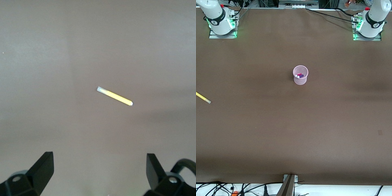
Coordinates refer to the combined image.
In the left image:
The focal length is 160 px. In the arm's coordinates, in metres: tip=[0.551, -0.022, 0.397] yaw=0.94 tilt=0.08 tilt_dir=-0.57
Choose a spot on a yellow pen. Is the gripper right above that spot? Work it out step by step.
Yellow pen: at (114, 96)
Where the gripper would land: (106, 94)
Offset right in the picture ≈ 0.029 m
Offset up in the picture ≈ -0.009 m
Picture right, in the arm's axes = (cos(yaw), sin(yaw)) = (cos(0.94), sin(0.94)) = (0.590, 0.808)
Picture up, in the arm's axes = (-sin(yaw), cos(yaw)) = (-0.808, 0.590)
Move = offset right × picture right + offset up × picture up = 0.029 × (0.590, 0.808) + (-0.009) × (-0.808, 0.590) = (0.024, 0.018) m
New position = tip + move = (0.551, -0.022) + (0.024, 0.018) = (0.575, -0.004) m
Length of the move = √(0.024² + 0.018²) = 0.030 m
Lined up (within 0.02 m)? 0.030 ≥ 0.02, so no
